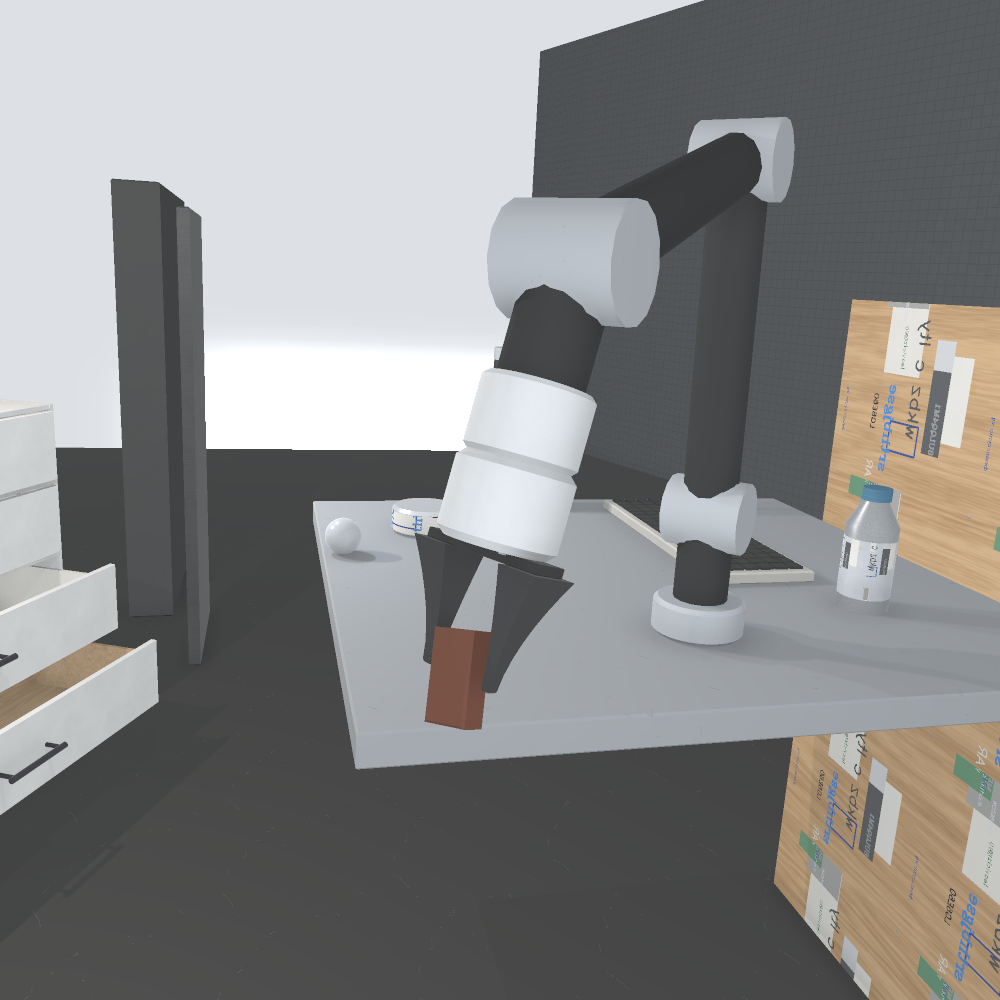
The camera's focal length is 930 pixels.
- distance from camera to the bottle seen at <868, 554>: 38.3 inches
- the bottle seen at <868, 554> real-world length: 5.4 inches
- the block measured length: 2.1 inches
- gripper opening for the bottle seen at <868, 554>: 2.1 inches
